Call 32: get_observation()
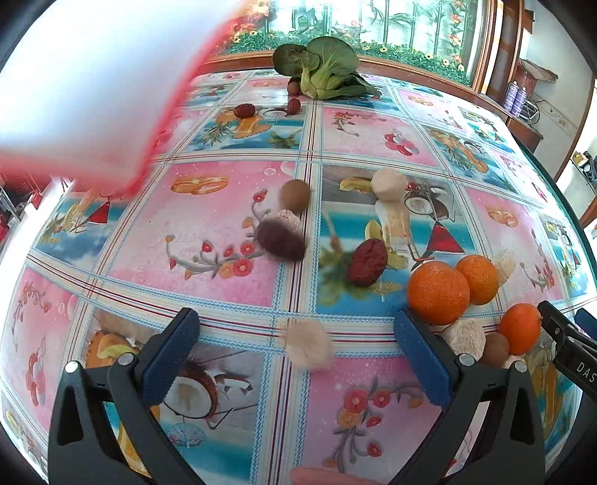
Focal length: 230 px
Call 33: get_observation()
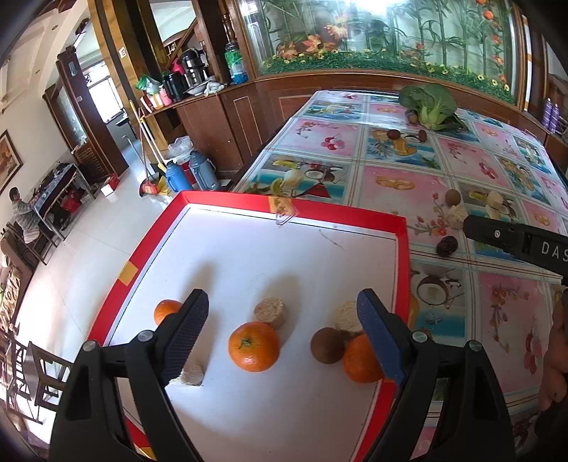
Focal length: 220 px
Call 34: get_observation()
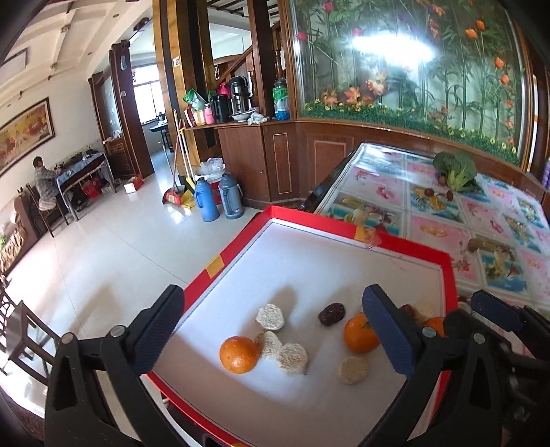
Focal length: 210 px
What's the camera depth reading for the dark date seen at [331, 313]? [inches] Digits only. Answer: 6.7
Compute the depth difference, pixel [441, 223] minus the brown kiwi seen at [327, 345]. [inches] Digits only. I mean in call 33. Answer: 3.0
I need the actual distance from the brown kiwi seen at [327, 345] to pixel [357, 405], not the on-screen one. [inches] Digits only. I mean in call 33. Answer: 2.1
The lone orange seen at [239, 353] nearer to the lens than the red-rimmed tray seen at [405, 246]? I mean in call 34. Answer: Yep
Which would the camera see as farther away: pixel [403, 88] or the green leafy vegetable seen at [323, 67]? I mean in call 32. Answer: pixel [403, 88]
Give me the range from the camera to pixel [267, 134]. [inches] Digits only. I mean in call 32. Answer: 8.6
